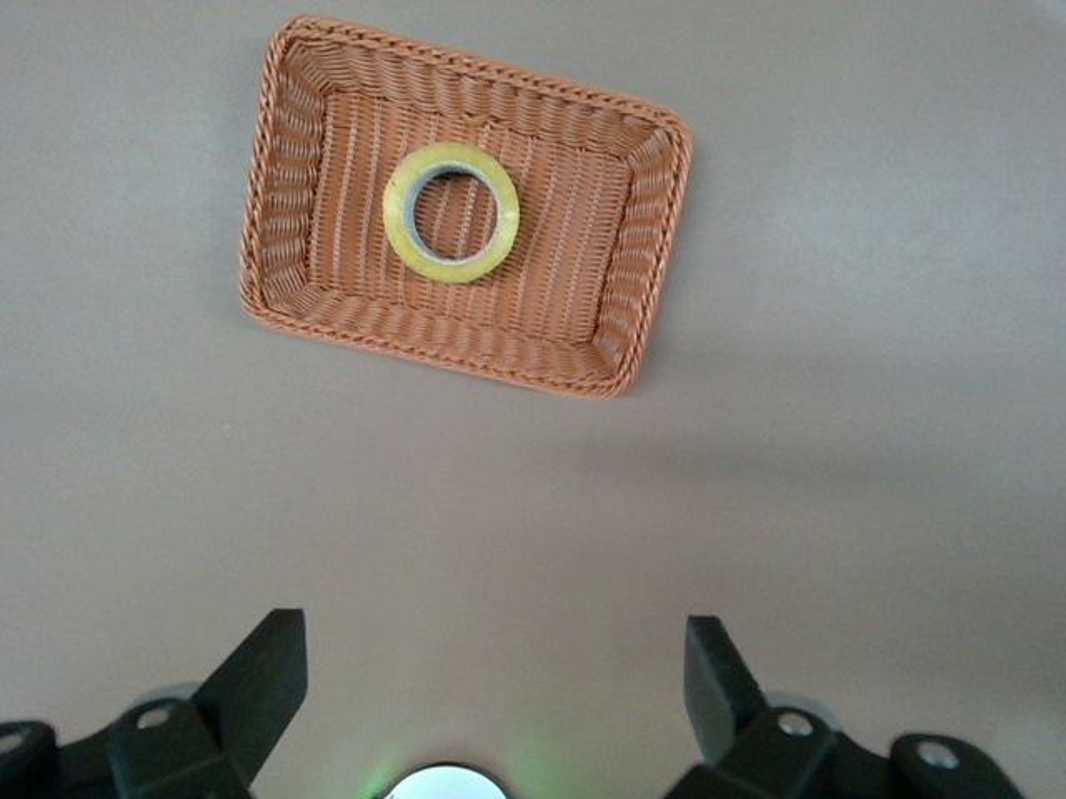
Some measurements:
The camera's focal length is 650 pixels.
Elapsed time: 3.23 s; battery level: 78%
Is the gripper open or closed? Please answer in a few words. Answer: The gripper is open.
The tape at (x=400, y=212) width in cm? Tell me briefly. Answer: It measures about 11.4 centimetres.
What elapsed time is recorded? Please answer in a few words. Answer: 3.23 s
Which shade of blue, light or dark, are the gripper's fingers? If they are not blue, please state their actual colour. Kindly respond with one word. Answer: Black
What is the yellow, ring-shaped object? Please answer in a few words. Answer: A roll of tape
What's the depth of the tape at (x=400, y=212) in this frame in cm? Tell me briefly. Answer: Somewhere near 54.1 centimetres.
